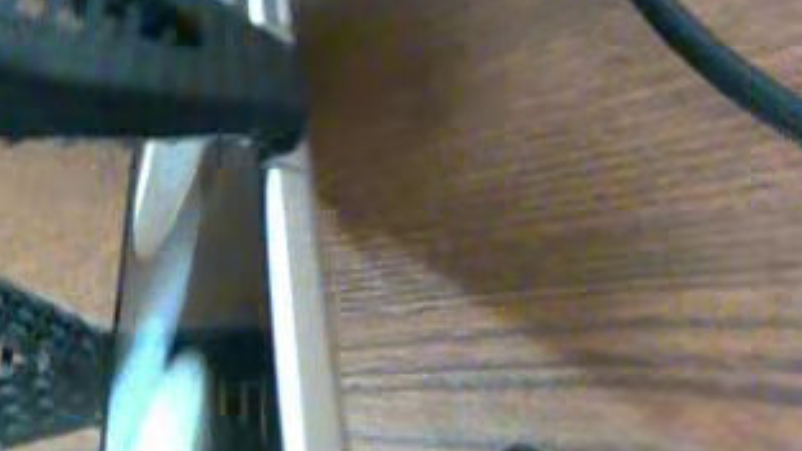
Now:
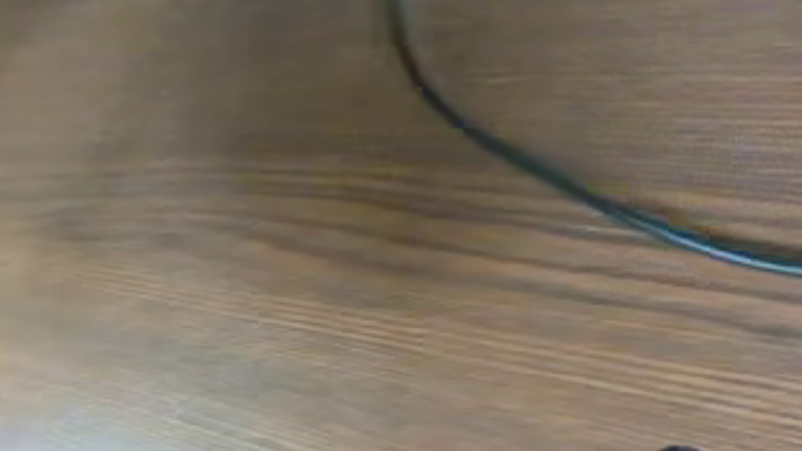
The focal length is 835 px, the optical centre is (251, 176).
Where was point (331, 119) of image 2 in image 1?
[499, 207]
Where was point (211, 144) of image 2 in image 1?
hidden
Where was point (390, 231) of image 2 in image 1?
[723, 449]
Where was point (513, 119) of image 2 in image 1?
out of view
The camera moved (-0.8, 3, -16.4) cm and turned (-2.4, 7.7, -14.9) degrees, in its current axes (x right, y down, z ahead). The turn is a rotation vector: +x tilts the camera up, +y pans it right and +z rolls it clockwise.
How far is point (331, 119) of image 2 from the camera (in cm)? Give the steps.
Same point in image 1: (499, 207)
Lens distortion: small
Without the rotation = (499, 207) rotated by (2.4, -7.7, 14.9) degrees = (371, 218)
Disparity in y = 218 − 119 = 99 px
Pixels from centre = 218 − 176 = 42 px
Depth = (focal length × move down − pixels from centre × move ahead) ÷ disparity = (835 × 3 − 42 × (-16.4)) ÷ 99 = (2505 − (-688.8)) ÷ 99 = 3193.8 ÷ 99 = 32.3 cm
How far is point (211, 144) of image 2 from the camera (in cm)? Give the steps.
Same point in image 1: hidden, so can't triangulate
Estimated depth ≈ 35.4 cm
